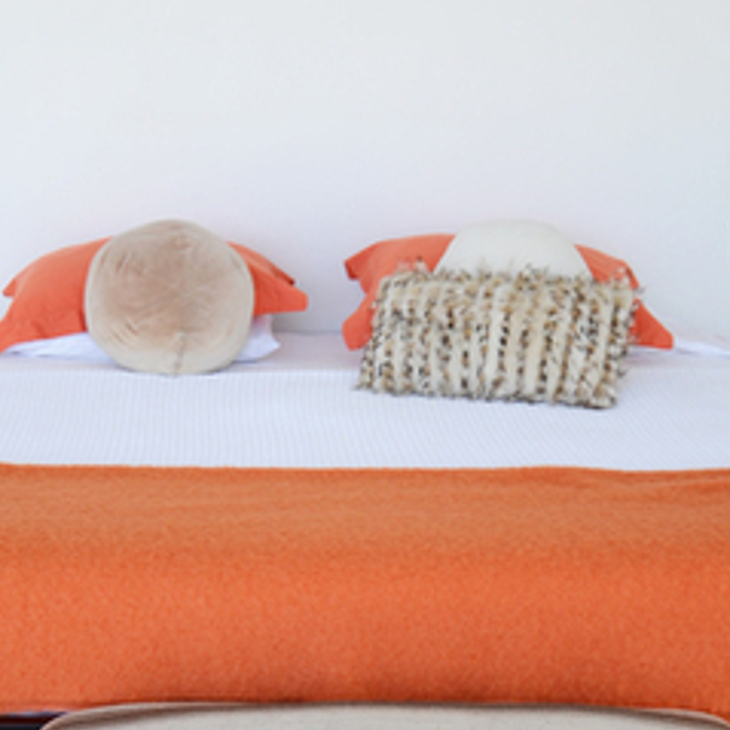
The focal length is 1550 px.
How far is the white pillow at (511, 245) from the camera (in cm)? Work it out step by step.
Endpoints: (437, 262), (588, 266)
Physical span ≈ 33.8 cm
Span in pixels = sqrt((588 - 437)^2 + (266 - 262)^2) = 151 px
Depth = focal length * physical span / span in pixels = 1550 * 33.8 / 151 = 347.0 cm
